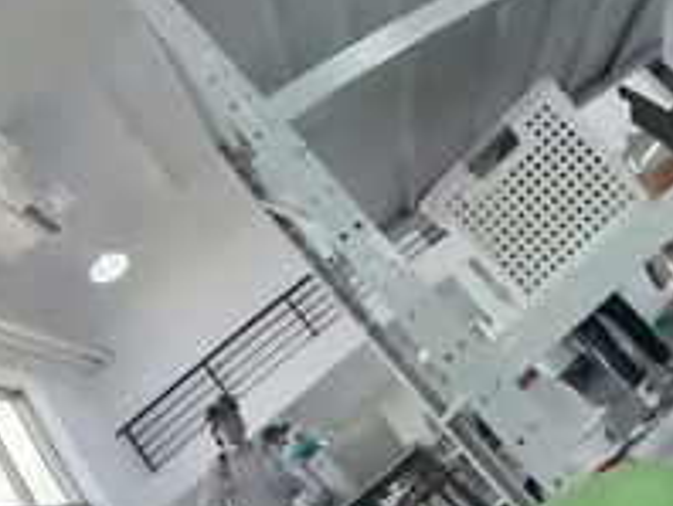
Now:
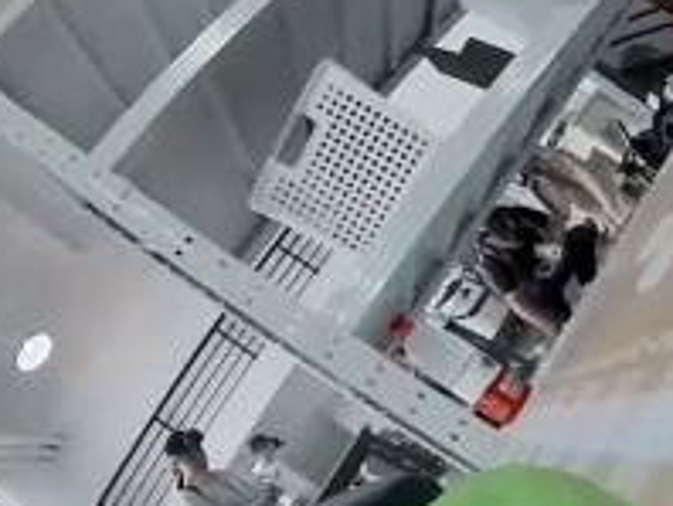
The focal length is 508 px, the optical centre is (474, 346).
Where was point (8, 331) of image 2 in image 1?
[89, 240]
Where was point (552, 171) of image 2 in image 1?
hidden
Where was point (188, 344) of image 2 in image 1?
[256, 304]
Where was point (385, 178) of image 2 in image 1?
[578, 220]
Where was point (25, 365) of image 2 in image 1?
[96, 277]
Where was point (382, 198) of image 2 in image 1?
[568, 240]
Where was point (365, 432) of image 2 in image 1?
[419, 449]
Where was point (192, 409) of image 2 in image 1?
[241, 365]
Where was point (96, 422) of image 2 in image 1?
[146, 351]
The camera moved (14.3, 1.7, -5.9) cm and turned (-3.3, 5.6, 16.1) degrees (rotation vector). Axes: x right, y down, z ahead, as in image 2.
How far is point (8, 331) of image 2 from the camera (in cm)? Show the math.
Same point in image 1: (89, 240)
Lens distortion: too large to triangulate
Depth: about 458.6 cm
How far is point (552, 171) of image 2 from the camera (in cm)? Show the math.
Same point in image 1: hidden, so can't triangulate
Depth: about 379.9 cm
